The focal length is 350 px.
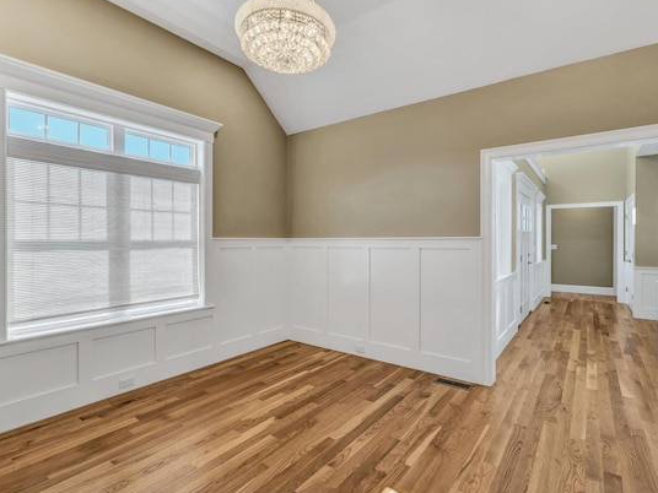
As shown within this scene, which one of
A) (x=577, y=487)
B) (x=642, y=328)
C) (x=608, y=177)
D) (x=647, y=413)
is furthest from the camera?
(x=608, y=177)

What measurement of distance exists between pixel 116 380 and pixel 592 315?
730 centimetres

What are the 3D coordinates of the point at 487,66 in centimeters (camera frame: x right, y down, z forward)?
(143, -161, 304)

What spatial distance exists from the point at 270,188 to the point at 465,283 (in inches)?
106

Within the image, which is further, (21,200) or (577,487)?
(21,200)

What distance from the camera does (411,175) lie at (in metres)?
3.68

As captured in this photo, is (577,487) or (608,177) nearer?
(577,487)

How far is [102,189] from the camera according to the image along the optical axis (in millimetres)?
3090

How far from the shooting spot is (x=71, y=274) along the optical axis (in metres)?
2.93

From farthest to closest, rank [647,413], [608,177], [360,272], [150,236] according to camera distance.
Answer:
[608,177] > [360,272] > [150,236] > [647,413]

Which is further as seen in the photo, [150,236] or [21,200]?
[150,236]

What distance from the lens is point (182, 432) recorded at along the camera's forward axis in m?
2.52

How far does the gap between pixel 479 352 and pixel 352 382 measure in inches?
49.1

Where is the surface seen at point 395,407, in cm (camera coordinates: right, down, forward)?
(56, 133, 281)

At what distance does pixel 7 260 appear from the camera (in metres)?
2.61

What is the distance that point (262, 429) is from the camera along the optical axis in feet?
8.28

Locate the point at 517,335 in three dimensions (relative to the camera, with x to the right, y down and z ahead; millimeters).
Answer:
(2747, 1297, 4885)

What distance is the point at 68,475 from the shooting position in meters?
2.08

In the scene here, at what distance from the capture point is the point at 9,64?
2542 millimetres

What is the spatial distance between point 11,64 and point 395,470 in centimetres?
374

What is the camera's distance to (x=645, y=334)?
480 cm

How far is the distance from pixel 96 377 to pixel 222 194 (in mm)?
2102

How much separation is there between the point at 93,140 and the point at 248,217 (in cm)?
169
